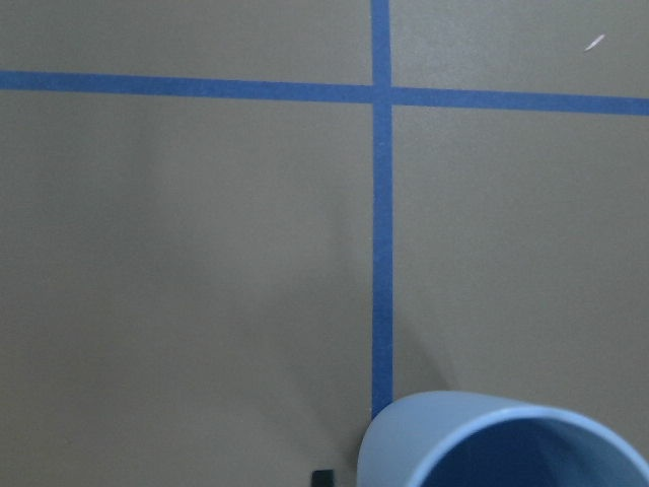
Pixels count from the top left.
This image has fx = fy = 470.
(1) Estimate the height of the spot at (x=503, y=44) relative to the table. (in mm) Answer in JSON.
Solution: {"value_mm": 0}
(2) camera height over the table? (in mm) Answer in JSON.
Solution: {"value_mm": 228}
